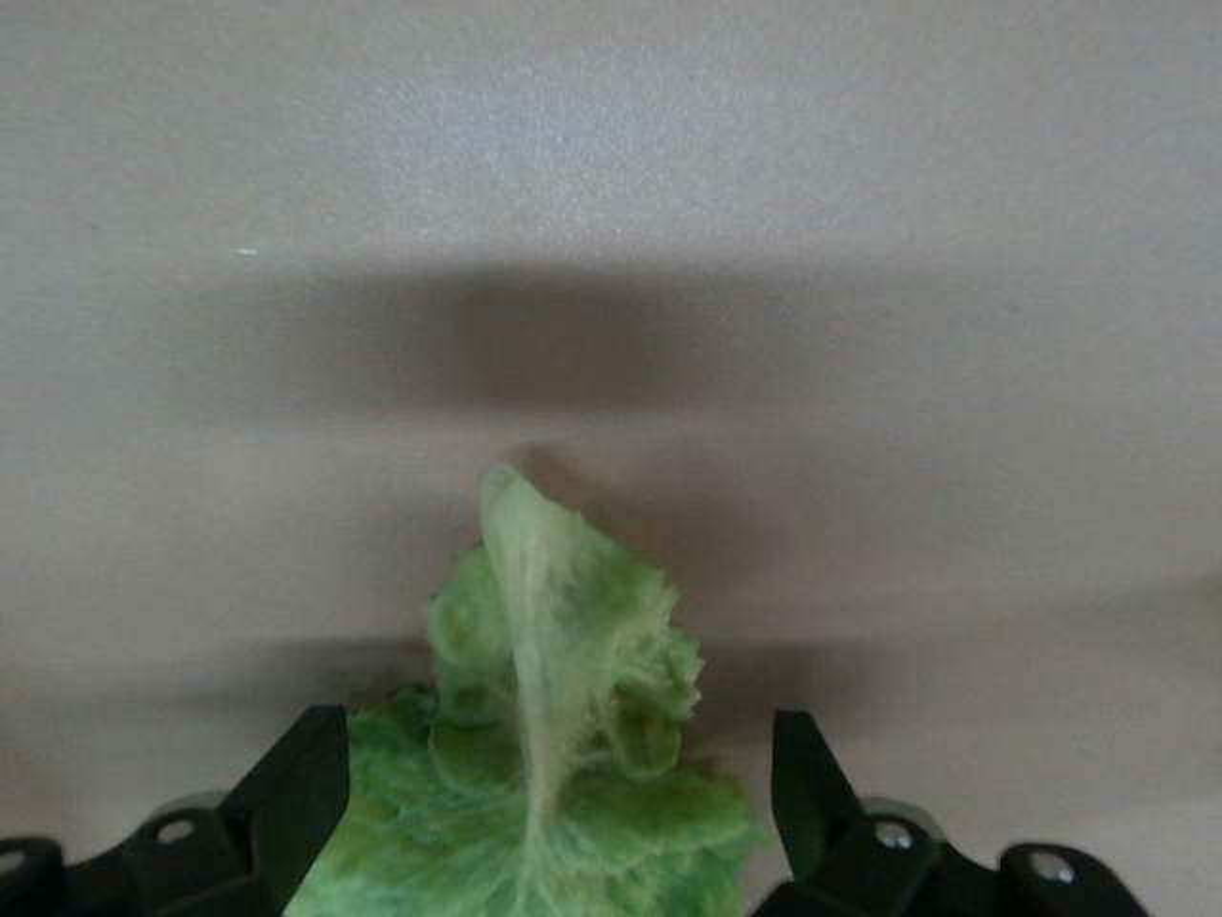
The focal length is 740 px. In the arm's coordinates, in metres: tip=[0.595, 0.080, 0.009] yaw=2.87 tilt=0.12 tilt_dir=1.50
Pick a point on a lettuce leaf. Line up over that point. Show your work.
Lettuce leaf: at (520, 791)
Where the gripper would land: (566, 730)
Offset right in the image ≈ -0.011 m
Offset up in the image ≈ -0.013 m
Image right, in the arm's axes = (cos(yaw), sin(yaw)) = (cos(2.87), sin(2.87)) = (-0.963, 0.268)
Image up, in the arm's axes = (-sin(yaw), cos(yaw)) = (-0.268, -0.963)
Move = offset right × image right + offset up × image up = -0.011 × (-0.963, 0.268) + (-0.013) × (-0.268, -0.963) = (0.014, 0.010) m
Target = tip + move = (0.595, 0.080) + (0.014, 0.010) = (0.609, 0.090) m
Length of the move = √(0.014² + 0.010²) = 0.017 m
Already lined up (within 0.02 m)? 0.017 < 0.02, so yes
